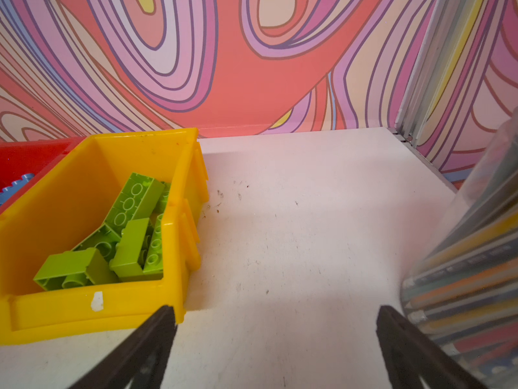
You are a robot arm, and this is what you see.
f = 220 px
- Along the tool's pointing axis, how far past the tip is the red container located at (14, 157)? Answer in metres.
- About 0.172 metres.
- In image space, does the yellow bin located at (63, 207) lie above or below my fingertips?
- In the camera image, the yellow bin located at (63, 207) is above the fingertips.
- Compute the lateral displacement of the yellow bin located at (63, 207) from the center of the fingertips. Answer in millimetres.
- Just about 177 millimetres to the left.
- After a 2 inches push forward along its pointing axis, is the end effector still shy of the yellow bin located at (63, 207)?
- yes
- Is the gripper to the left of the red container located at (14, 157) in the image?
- no
